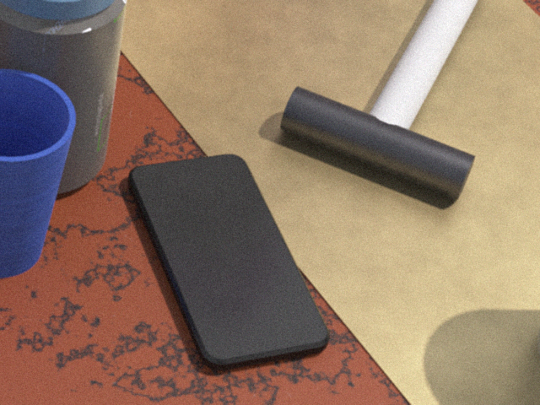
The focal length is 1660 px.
**Question:** Checking: how far is pixel 499,271 from pixel 394,57, in mm? Tell me briefly.
**Answer:** Looks like 180mm.

**Question:** Looking at this photo, what's the depth of the phone @ 227,262, in mm? Answer in a sentence.
**Answer:** I'd say 877mm.

**Question:** How much extra distance from the camera does pixel 124,45 have compared with pixel 249,349, in mm? Answer in a sentence.
**Answer:** Pixel 124,45 is 163mm farther back.

**Question:** What's the distance between pixel 24,26 and pixel 249,349, in mm? Tell me briefly.
**Answer:** Roughly 196mm in a straight line.

**Question:** Camera-to-hammer @ 394,111 range, in mm? Tell me briefly.
**Answer:** Maybe 959mm.

**Question:** Estimate how far from the lens pixel 97,254 is. (Unit: mm) Tell me briefly.
**Answer:** Estimated at 878mm.

**Question:** I'd like the distance from the camera to pixel 24,26. (Unit: mm) Answer in a sentence.
**Answer:** It's 815mm away.

**Question:** Is the separation between pixel 499,271 and the camera under 2000mm? (Y/N)
**Answer:** Y

